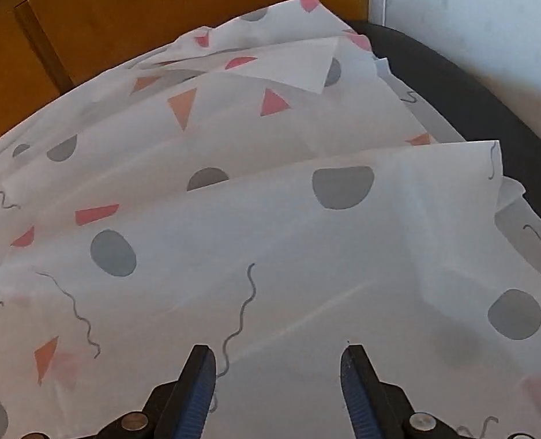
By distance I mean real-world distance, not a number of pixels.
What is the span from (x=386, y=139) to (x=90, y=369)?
10.27 inches

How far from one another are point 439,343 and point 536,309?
2.22 inches

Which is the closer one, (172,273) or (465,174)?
(465,174)

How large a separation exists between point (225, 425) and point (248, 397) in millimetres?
20

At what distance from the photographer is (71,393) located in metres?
0.176

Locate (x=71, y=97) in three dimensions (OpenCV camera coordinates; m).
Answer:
(-0.212, -0.137, 0.324)

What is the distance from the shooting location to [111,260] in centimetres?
19.8

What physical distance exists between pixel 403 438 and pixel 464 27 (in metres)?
0.390

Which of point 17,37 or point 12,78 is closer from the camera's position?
point 17,37

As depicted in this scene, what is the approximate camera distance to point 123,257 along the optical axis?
0.196 meters

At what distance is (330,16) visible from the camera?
0.266m

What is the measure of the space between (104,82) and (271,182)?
264 millimetres

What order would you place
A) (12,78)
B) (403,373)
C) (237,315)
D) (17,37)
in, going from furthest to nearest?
(12,78) > (17,37) > (237,315) > (403,373)

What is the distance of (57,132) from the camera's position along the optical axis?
0.317 metres

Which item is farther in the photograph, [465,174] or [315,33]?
[315,33]

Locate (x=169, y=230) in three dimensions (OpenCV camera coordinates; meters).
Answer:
(-0.055, 0.006, 0.189)

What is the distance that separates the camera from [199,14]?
338 millimetres

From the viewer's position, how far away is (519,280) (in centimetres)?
14.6

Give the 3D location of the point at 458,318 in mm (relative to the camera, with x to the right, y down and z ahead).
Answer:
(101, 51, 165)

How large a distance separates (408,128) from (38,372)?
1.070 ft

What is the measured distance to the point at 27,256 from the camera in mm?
211

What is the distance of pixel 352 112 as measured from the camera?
0.270 metres

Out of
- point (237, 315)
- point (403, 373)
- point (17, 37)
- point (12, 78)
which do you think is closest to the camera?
point (403, 373)
